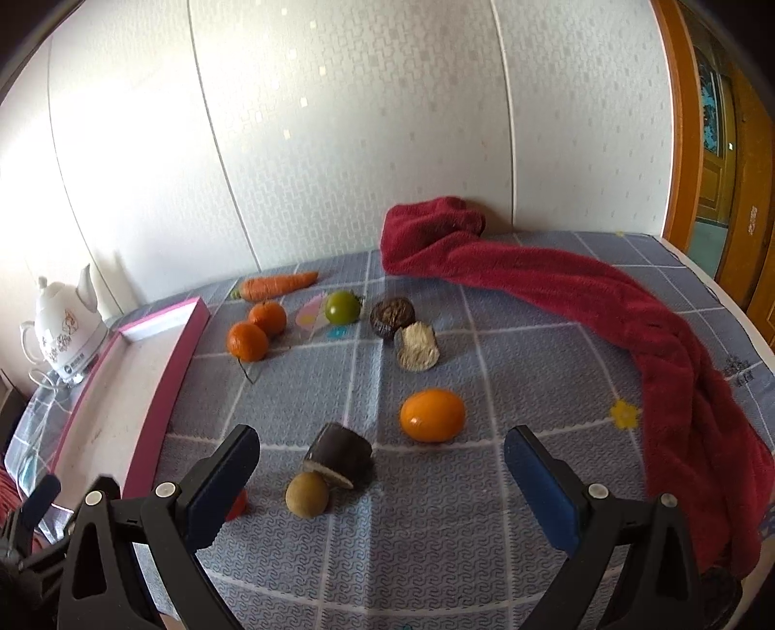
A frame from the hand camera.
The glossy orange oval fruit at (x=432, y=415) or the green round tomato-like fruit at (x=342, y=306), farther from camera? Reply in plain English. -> The green round tomato-like fruit.
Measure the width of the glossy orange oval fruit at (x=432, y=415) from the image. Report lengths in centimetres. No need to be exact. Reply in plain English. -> I'd put it at 4 centimeters.
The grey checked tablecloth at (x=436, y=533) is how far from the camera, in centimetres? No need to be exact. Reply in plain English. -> 14 centimeters from the camera.
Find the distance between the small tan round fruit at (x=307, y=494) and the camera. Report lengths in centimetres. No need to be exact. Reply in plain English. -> It's roughly 15 centimeters from the lens.
